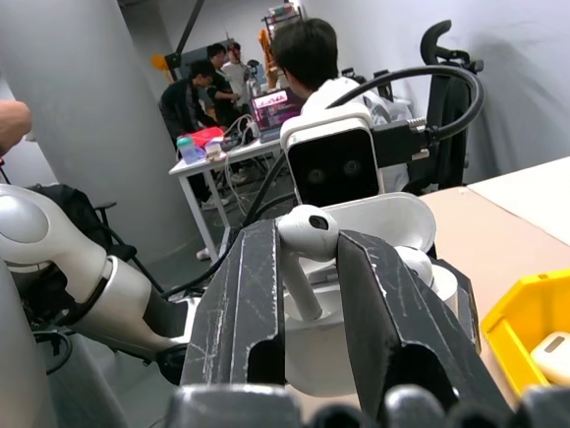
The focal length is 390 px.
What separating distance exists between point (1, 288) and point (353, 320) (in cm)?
24.8

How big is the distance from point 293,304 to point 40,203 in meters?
0.25

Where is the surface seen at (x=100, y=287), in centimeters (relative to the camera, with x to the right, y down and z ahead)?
(-14.5, 5.8, 30.2)

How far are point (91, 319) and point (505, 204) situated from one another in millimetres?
621

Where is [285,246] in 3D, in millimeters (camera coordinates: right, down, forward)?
(0, 8, 97)

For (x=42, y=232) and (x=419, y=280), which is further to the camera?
(x=42, y=232)

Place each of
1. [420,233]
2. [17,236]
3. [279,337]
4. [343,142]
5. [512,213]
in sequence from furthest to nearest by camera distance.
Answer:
1. [512,213]
2. [17,236]
3. [343,142]
4. [420,233]
5. [279,337]

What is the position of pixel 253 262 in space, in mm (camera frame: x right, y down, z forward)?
(-6, 9, 74)

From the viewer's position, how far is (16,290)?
0.25 meters

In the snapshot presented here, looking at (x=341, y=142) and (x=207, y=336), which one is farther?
(x=341, y=142)

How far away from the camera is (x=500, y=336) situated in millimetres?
327

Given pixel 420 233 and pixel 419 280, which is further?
pixel 420 233

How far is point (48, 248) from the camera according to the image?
0.28 m

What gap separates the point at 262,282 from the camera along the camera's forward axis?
0.226 ft

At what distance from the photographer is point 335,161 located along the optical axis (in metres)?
0.20

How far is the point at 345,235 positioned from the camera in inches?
3.70

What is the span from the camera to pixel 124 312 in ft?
1.03

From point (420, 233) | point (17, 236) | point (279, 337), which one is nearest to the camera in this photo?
point (279, 337)

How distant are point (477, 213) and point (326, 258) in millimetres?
615

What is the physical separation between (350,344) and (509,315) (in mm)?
308

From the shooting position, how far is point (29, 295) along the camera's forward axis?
0.919 feet

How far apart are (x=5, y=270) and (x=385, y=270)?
0.27 metres

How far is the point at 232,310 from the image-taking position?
64 mm
